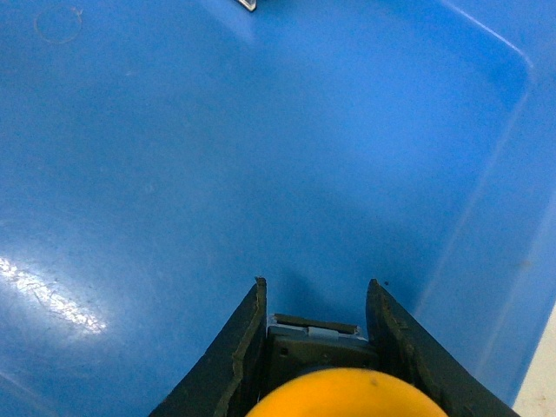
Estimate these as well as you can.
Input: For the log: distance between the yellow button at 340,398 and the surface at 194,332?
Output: Close to 6.7cm.
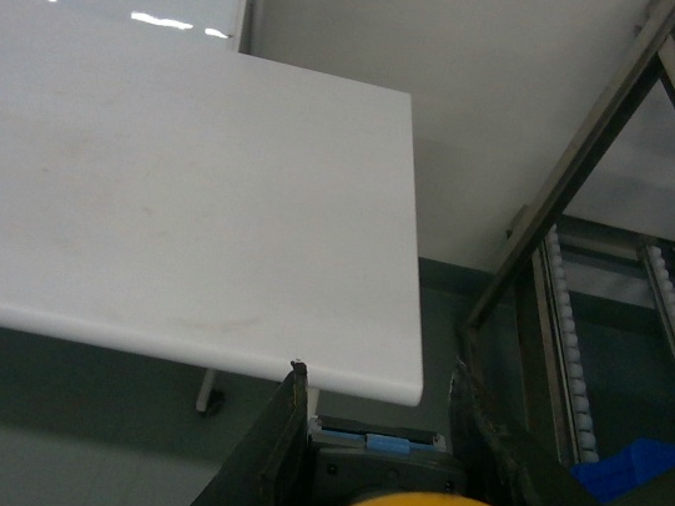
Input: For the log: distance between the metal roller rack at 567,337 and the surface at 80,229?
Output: Close to 96.5cm.
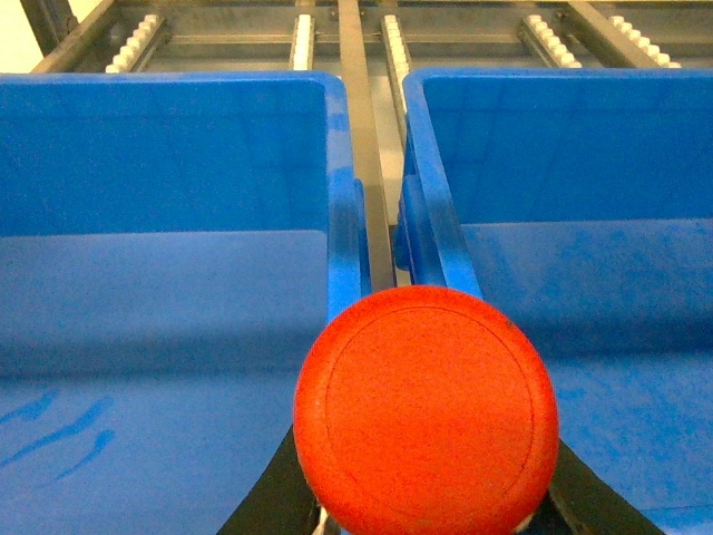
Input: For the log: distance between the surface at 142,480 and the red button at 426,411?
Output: Close to 30.5cm.
